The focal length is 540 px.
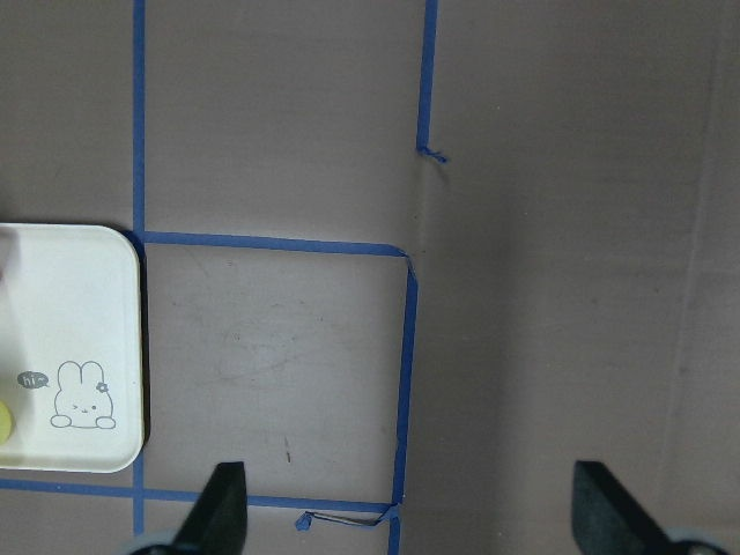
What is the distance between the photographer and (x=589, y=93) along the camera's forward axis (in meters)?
0.443

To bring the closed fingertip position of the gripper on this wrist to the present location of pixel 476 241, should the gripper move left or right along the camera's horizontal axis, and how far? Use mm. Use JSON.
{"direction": "right", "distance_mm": 77}

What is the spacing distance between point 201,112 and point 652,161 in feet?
1.249

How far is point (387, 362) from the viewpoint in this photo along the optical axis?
0.477 m

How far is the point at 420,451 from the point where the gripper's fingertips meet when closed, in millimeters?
344

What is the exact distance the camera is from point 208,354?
0.479 m

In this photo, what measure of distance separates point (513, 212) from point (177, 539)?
0.398m

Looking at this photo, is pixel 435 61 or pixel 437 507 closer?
pixel 435 61

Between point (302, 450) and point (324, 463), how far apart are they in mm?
23

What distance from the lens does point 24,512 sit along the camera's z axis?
1.644 ft

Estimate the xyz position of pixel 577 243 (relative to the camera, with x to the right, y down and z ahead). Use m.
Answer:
(0.176, -0.031, 0.460)

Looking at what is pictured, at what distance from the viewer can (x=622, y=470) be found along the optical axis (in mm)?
488

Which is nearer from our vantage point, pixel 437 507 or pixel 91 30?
pixel 91 30

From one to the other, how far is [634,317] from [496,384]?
13.3 centimetres

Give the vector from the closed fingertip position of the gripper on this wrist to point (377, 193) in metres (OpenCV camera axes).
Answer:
(-0.008, -0.131, 0.297)

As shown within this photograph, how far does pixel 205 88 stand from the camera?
44.7 centimetres

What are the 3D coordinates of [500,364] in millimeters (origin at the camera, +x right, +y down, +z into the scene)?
(113, 75, 476)

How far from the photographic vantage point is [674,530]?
0.496 metres

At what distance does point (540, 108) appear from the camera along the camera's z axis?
1.461ft

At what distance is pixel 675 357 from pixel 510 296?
0.158 meters

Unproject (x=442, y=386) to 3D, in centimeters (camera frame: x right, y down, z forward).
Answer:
(6.2, 9.6, 48.0)

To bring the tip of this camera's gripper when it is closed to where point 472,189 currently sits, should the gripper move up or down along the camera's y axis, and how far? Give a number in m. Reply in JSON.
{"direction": "up", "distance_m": 0.135}

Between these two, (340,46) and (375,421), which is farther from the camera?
(375,421)

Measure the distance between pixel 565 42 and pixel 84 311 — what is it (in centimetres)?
46.9

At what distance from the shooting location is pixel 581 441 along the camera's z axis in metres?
0.485
